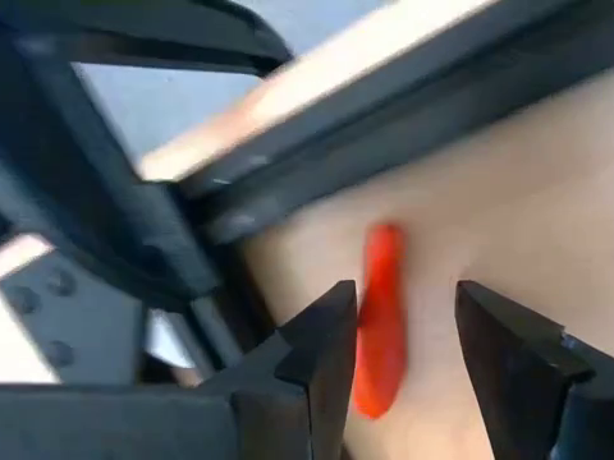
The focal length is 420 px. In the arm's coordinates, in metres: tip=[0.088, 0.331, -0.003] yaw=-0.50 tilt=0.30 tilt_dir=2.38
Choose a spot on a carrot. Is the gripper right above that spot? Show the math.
Carrot: at (383, 325)
Going straight down, the gripper lands at: (410, 303)
Error right in the picture ≈ -0.006 m
Error up in the picture ≈ -0.006 m
Picture right, in the arm's axes = (cos(yaw), sin(yaw)) = (cos(-0.50), sin(-0.50)) = (0.878, -0.479)
Picture up, in the arm's axes = (-sin(yaw), cos(yaw)) = (0.479, 0.878)
Move = error right × picture right + error up × picture up = -0.006 × (0.878, -0.479) + (-0.006) × (0.479, 0.878) = (-0.008, -0.002) m
New position = tip + move = (0.088, 0.331) + (-0.008, -0.002) = (0.080, 0.329) m
Distance to move = √((-0.008)² + (-0.002)²) = 0.008 m
Lined up (within 0.02 m)? 0.008 < 0.02, so yes
